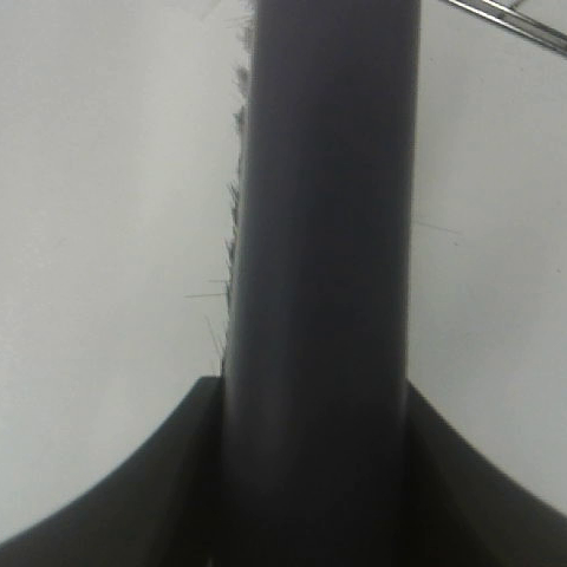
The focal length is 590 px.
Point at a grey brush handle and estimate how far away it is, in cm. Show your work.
Location: (320, 295)
Edge pixels: (235, 280), (407, 286)
Size in pixels = √((407 - 235)² + (286 - 280)²) = 172 px
Physical size ≈ 3.2 cm
Depth = focal length · physical size / size in pixels = 590 · 3.2 / 172 = 11.0 cm
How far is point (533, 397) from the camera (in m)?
0.277
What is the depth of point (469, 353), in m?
0.269
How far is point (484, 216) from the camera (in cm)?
26.6
